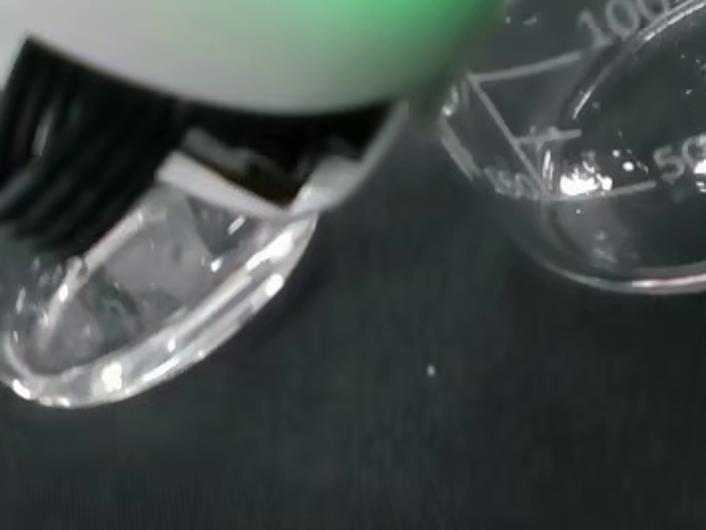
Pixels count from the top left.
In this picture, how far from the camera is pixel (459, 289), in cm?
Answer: Around 16 cm
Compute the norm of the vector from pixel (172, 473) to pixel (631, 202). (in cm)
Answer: Around 7 cm
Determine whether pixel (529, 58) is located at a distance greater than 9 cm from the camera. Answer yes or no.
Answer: Yes
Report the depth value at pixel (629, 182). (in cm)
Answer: Around 16 cm
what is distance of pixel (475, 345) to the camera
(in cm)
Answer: Around 15 cm
